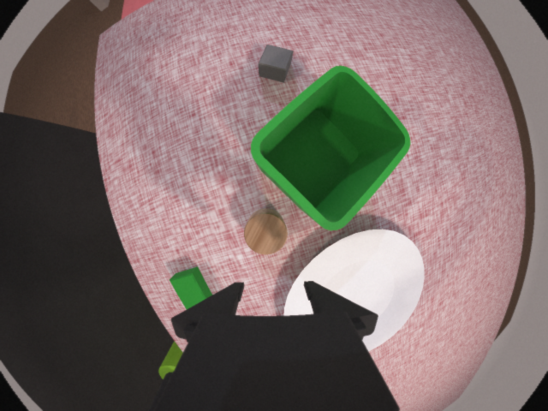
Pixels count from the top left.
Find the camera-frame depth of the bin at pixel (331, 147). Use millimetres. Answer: 197 millimetres
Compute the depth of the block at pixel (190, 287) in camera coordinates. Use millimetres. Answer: 191 millimetres
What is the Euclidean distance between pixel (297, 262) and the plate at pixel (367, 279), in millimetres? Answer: 94 millimetres
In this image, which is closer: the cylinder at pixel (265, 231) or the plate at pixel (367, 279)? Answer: The cylinder
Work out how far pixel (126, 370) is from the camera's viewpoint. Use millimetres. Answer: 299 millimetres
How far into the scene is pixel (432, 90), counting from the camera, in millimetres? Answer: 192 millimetres
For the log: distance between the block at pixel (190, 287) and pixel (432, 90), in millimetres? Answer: 417 millimetres
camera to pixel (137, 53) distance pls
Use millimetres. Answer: 175 millimetres
